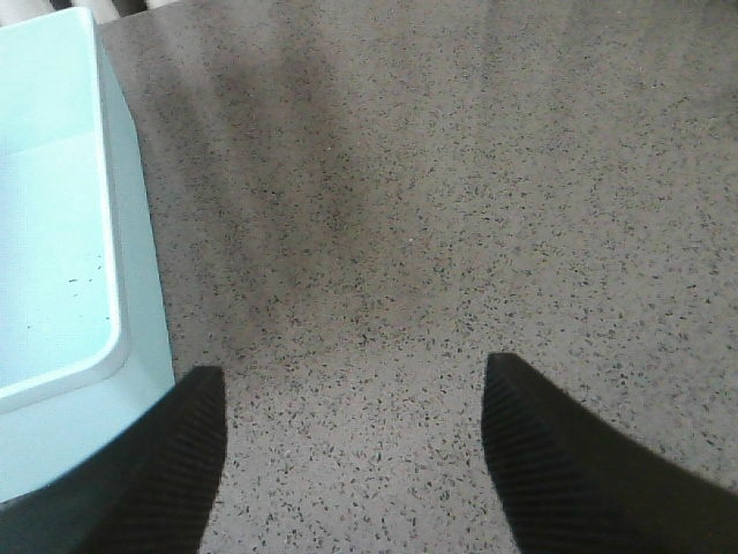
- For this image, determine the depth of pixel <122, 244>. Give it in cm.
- From where the picture was taken, pixel <122, 244> is about 29.4 centimeters away.
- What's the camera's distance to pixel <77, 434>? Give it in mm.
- From the lens, pixel <77, 434> is about 264 millimeters away.
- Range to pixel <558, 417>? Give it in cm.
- Measured from the camera, pixel <558, 417> is 8.8 centimeters away.
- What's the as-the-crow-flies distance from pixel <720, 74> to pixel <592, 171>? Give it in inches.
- distance from pixel <720, 74> to pixel <592, 171> is roughly 6.1 inches
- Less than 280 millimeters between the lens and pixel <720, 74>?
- no
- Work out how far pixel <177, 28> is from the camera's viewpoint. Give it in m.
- From where the picture was taken, pixel <177, 28> is about 0.596 meters away.
